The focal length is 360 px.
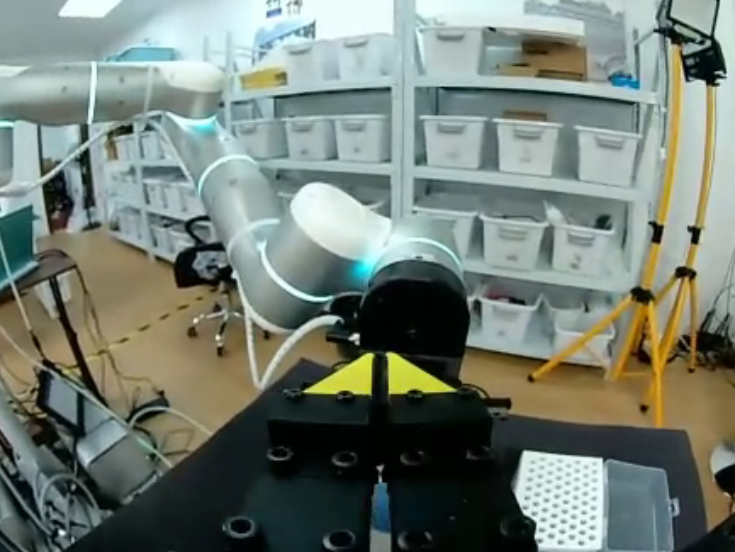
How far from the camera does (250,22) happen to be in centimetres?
219.6

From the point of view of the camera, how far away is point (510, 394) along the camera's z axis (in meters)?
1.545

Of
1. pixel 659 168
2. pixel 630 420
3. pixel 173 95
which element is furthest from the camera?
pixel 630 420

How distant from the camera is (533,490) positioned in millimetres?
299

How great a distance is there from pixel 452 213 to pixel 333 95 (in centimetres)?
115.8

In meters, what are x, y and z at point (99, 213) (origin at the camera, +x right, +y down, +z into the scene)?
(-3.917, -0.751, 4.088)

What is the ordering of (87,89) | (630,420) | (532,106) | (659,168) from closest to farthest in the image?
(87,89) → (659,168) → (630,420) → (532,106)

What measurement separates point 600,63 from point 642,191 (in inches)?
31.50

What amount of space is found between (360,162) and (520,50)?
1031mm

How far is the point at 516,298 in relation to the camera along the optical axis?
1804mm

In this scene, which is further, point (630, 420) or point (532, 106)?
point (532, 106)

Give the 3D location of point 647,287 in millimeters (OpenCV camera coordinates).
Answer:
(1170, 96, 1173)

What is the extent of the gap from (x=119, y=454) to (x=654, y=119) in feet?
8.180

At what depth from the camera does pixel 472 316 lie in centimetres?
181.7

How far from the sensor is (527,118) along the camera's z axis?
56.11 inches

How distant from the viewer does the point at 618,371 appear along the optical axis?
1426mm

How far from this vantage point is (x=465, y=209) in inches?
62.51

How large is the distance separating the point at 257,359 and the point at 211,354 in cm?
27.6

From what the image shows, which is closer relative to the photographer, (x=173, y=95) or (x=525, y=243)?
(x=173, y=95)

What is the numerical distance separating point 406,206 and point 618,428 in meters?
1.377

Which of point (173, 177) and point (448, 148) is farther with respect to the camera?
point (173, 177)

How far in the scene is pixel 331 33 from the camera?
1958 mm

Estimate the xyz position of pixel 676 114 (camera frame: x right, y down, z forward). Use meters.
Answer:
(1.155, -0.550, 0.855)
